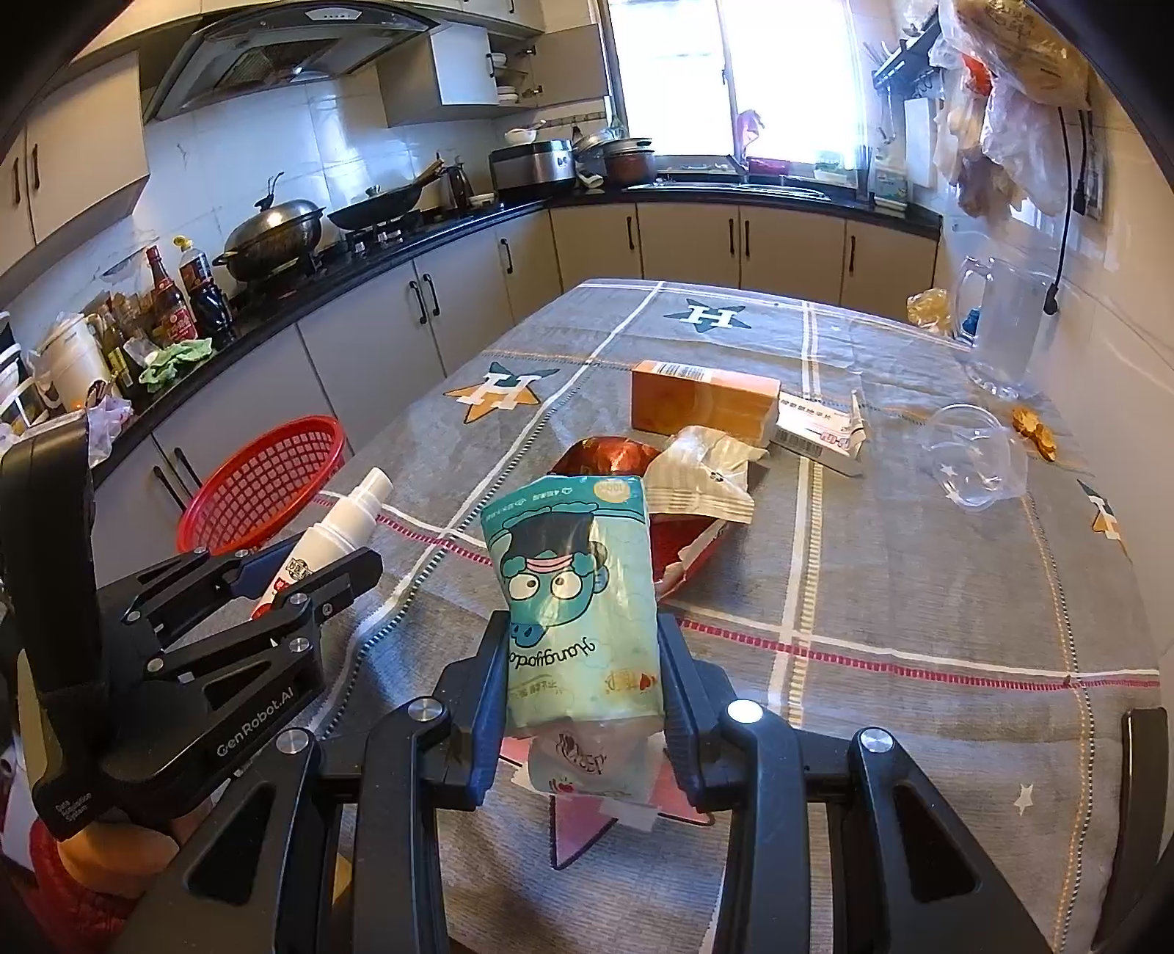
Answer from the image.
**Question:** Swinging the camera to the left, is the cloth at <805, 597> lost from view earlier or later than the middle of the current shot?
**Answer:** Earlier

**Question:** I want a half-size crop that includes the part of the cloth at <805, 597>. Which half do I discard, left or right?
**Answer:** Left

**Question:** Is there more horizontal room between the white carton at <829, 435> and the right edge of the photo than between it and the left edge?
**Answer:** No

